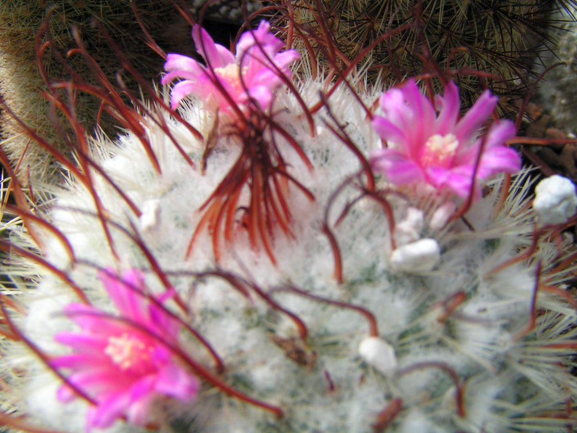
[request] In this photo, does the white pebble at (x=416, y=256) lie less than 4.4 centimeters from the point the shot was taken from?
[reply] No.
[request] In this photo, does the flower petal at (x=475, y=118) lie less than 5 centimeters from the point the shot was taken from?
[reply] No.
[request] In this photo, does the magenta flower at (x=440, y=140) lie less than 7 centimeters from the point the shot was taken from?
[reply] No.
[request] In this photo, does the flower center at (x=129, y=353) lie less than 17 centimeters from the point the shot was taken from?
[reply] Yes.
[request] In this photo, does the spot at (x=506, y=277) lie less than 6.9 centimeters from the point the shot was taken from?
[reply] No.
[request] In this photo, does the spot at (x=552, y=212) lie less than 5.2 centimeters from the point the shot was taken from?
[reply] No.
